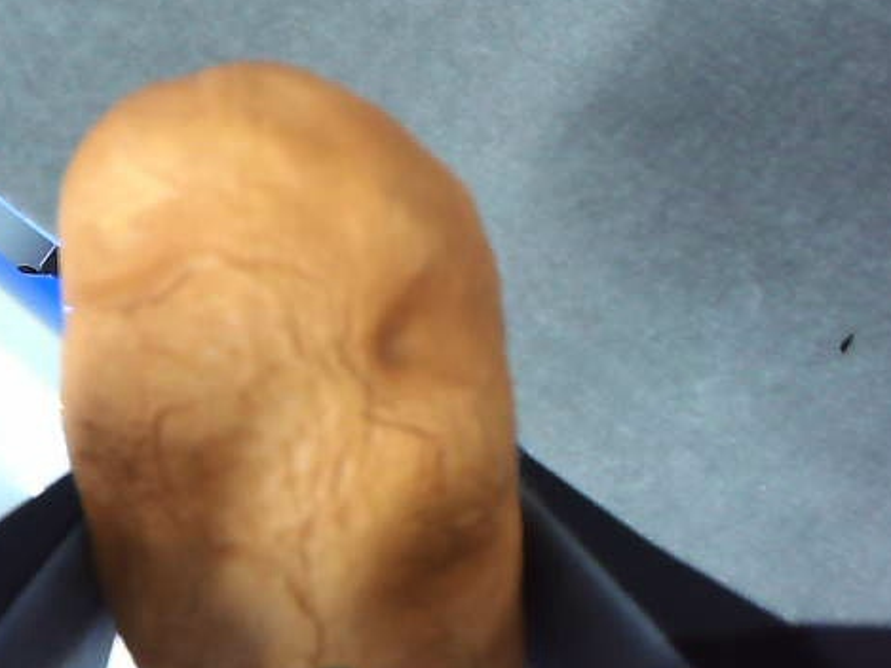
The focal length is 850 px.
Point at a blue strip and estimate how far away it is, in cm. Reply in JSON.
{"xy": [37, 293], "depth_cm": 30.4}
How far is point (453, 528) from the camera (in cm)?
8.7
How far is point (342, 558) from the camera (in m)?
0.083
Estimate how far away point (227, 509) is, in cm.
8.4
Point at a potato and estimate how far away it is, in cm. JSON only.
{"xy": [291, 422], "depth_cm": 8.3}
